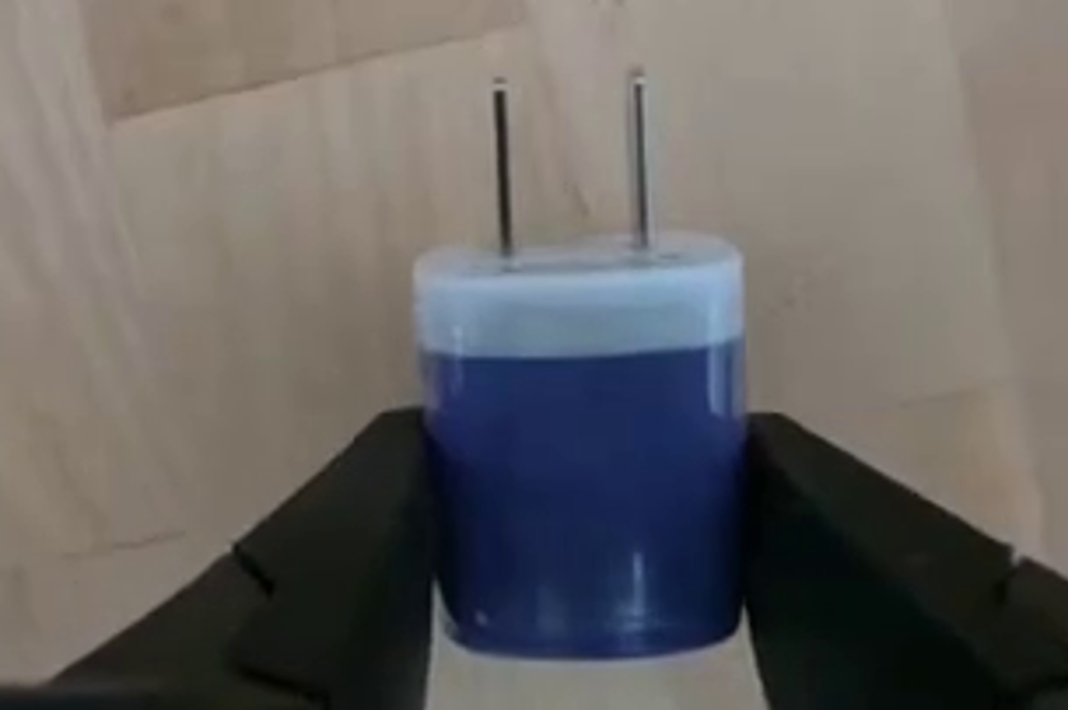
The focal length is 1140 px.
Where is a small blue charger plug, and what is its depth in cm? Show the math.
Position in the image: (579, 417)
Endpoints: (422, 375), (744, 361)
Span in the image = √((744 - 422)² + (375 - 361)²) = 322 px
True span ≈ 2.7 cm
Depth = focal length × true span / span in the image = 1140 × 2.7 / 322 = 9.6 cm
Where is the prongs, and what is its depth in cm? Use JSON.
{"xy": [639, 169], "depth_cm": 12.5}
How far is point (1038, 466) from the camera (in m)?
0.130
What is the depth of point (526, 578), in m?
0.092
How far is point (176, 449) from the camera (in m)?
0.125
